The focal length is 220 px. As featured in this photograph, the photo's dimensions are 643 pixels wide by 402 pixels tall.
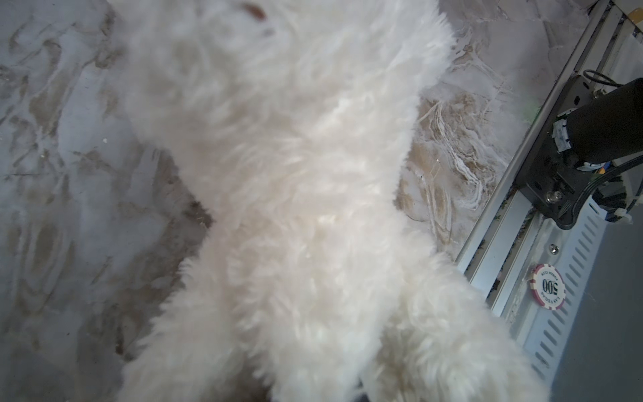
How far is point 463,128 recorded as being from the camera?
24.7 cm

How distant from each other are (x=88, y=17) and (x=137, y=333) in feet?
0.751

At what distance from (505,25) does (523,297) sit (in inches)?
12.77

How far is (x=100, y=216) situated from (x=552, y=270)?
39.7 centimetres

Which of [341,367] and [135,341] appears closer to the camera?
[341,367]

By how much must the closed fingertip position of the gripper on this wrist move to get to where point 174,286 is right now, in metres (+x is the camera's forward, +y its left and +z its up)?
(0.061, 0.097, 0.003)

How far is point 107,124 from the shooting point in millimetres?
166

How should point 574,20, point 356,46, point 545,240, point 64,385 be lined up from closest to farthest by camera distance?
point 356,46 < point 64,385 < point 545,240 < point 574,20

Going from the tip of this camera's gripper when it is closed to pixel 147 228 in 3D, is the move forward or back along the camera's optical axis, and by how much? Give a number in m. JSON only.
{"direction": "forward", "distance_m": 0.064}

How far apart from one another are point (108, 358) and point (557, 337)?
0.373 metres

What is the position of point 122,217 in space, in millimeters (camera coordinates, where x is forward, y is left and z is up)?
(156, 135, -4)

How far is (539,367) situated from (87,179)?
1.313 feet

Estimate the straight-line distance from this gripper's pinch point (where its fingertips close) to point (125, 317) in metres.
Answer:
0.134

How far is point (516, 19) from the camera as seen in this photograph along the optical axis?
0.310 meters

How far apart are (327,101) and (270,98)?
13 mm

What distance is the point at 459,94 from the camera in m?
0.256

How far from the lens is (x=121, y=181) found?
161 millimetres

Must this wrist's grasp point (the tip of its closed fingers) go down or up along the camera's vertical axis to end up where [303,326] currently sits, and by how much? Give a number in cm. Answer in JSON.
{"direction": "up", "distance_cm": 2.3}

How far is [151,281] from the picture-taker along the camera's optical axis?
0.153m

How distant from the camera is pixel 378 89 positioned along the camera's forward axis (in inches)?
2.32

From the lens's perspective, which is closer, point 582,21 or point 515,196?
point 515,196

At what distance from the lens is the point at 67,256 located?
0.476 ft

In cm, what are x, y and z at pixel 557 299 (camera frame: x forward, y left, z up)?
(22.2, -23.7, -8.1)

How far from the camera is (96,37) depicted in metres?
0.177

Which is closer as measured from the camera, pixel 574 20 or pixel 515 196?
pixel 515 196

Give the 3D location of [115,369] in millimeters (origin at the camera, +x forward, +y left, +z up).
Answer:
(139, 125, -91)

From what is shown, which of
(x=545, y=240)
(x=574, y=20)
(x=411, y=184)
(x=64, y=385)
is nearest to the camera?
(x=64, y=385)
